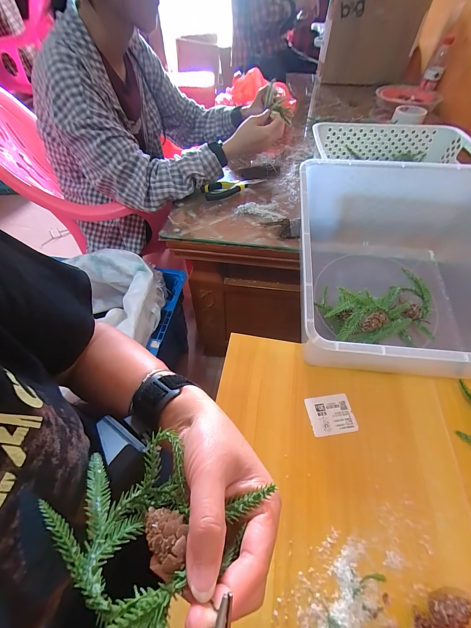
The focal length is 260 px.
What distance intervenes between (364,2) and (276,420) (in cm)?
166.6

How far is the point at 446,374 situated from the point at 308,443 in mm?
224

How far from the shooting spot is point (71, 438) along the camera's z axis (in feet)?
0.639

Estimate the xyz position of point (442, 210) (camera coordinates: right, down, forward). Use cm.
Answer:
(33.7, -16.8, 42.4)

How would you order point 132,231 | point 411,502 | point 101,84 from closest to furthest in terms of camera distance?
point 411,502, point 101,84, point 132,231

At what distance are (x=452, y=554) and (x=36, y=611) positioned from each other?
359 millimetres

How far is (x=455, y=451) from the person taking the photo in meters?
0.319

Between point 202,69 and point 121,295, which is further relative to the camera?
point 202,69

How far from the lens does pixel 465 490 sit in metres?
0.293

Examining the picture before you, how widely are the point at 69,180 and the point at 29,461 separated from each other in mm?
841

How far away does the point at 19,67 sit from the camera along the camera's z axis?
5.644ft

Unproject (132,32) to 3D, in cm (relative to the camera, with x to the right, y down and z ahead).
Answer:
(-26.2, -71.6, 66.3)

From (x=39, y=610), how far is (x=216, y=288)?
55.5cm

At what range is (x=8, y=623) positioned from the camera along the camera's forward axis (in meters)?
0.144

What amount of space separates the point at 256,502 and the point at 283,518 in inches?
6.42

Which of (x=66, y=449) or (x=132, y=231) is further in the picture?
(x=132, y=231)

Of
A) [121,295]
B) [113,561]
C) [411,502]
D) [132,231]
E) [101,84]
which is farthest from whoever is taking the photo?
[121,295]

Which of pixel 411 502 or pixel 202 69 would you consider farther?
pixel 202 69

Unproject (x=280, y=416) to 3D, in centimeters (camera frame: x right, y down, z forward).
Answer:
(6.0, 13.5, 34.3)

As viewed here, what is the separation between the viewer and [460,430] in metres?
0.332

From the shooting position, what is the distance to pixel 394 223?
1.494 feet

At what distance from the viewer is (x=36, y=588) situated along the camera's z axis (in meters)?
0.161

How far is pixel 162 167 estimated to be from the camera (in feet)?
1.915
